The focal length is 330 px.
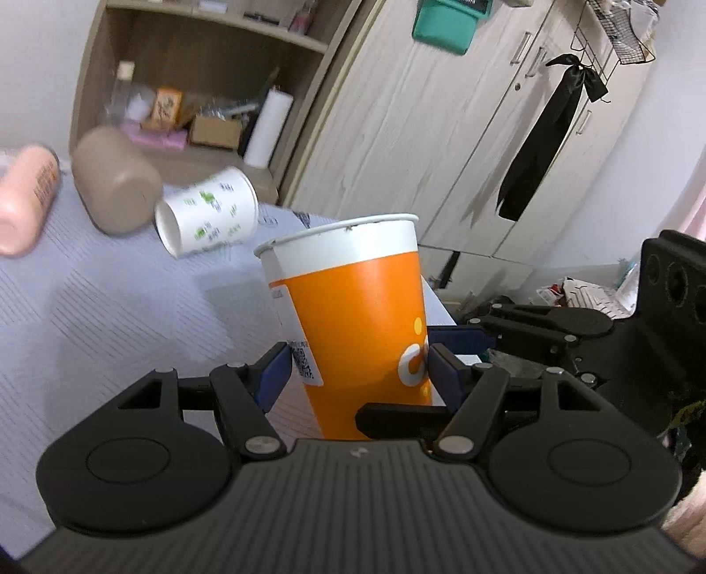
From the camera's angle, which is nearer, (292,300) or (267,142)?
(292,300)

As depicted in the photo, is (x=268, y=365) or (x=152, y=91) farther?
(x=152, y=91)

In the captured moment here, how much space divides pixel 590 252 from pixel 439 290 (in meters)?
0.685

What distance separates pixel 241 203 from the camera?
10.87 inches

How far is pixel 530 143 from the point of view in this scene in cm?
67.7

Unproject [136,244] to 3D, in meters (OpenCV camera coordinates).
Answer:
(-0.198, -0.027, 0.248)

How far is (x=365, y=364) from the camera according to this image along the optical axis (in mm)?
134

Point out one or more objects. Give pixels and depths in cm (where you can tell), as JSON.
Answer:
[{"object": "brown tumbler", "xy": [115, 181], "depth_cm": 20.4}, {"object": "wardrobe", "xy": [441, 132], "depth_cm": 67.1}, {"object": "pink bottle", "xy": [27, 199]}, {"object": "orange paper cup", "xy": [357, 326], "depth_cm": 13.3}, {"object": "grey cloth-covered table", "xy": [110, 309], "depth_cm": 18.9}]

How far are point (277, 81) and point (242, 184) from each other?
629mm

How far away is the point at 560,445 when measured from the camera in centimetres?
5.3

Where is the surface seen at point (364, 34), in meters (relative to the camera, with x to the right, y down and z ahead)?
(0.014, -0.439, 0.485)

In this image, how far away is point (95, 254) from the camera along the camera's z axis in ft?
0.704

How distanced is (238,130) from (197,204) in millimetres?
535

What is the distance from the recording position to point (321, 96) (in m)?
0.579

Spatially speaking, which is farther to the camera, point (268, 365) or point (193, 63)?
point (193, 63)

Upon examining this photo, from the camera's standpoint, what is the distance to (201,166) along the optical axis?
601 millimetres

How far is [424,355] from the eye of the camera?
5.52 inches

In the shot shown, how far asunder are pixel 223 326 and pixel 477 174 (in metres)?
0.758
